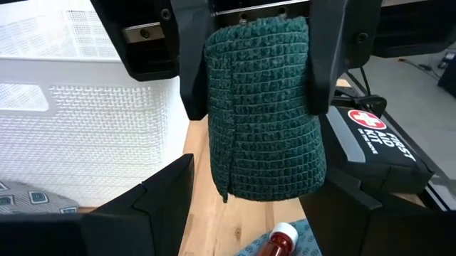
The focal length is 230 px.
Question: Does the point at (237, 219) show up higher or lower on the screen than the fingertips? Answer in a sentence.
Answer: In the photo, the point at (237, 219) appears lower than the fingertips.

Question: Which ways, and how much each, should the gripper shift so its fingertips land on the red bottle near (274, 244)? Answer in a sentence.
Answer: It's 4.2 centimetres right, 15.4 centimetres down and 9.6 centimetres forward.

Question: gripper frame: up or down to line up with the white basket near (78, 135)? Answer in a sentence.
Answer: In the gripper frame, pointing straight at the white basket near (78, 135) requires the gripper to move down.

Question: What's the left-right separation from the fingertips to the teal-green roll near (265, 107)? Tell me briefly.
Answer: Around 0.2 centimetres right.

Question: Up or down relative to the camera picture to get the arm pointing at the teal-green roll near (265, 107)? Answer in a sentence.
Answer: Move up in the image.

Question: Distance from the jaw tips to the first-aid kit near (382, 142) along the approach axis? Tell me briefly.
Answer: 23.3 centimetres or so.

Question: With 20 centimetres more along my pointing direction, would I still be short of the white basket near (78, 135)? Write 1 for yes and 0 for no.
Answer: 0

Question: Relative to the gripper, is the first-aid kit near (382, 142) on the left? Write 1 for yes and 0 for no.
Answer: 0

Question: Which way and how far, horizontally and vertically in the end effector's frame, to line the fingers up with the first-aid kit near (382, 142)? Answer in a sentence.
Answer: The alignment correction needed for the first-aid kit near (382, 142) in gripper coordinates is 23.2 centimetres right and 9.4 centimetres down.

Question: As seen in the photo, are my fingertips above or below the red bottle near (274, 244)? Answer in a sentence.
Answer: In the photo, the fingertips are above the red bottle near (274, 244).

